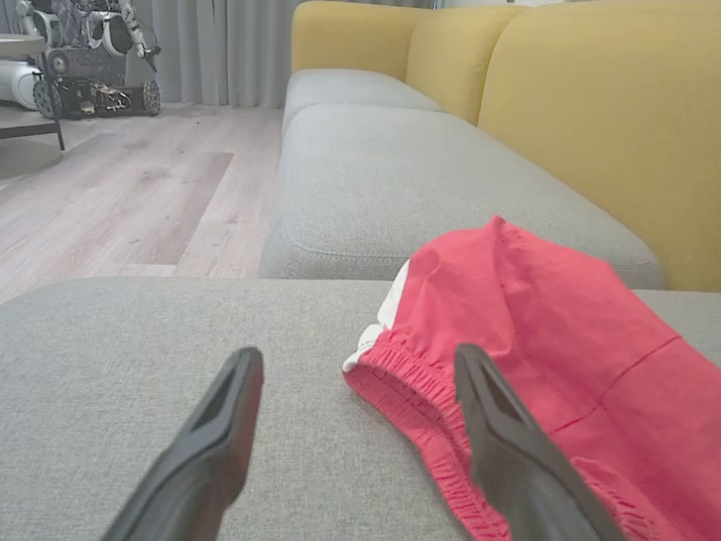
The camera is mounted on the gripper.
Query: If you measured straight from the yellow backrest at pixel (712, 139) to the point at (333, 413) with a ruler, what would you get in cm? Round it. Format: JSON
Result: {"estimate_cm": 69}
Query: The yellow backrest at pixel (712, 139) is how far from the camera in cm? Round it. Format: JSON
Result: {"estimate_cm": 67}
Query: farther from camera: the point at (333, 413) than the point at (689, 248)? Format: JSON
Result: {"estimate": false}
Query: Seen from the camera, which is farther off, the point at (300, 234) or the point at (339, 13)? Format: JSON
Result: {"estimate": "point at (339, 13)"}
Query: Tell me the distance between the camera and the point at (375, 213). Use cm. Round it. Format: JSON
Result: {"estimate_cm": 68}
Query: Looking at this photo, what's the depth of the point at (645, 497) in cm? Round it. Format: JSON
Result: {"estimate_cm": 20}
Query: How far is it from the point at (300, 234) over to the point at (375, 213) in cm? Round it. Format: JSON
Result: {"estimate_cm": 11}
